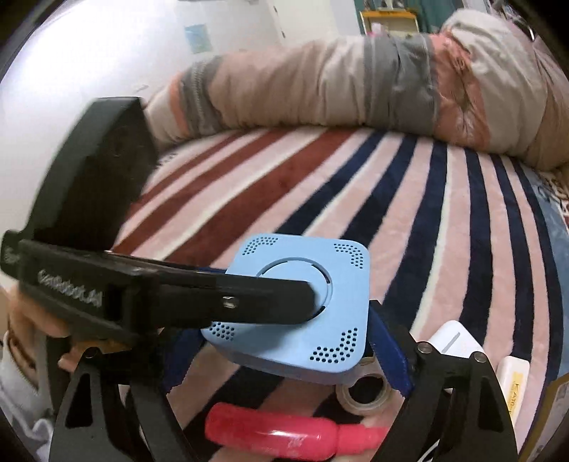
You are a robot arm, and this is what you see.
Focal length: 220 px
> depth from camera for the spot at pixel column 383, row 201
24.4 cm
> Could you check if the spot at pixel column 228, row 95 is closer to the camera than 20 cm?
No
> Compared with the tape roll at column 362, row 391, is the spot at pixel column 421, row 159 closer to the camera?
No
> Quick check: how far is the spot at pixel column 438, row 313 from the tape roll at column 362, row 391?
8.5 cm
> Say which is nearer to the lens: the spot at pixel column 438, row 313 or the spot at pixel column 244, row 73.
The spot at pixel column 438, row 313
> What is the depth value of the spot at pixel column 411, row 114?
32.2 cm
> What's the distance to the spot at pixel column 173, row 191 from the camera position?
38.9 cm
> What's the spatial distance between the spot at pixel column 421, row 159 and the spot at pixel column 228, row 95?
48.2 cm
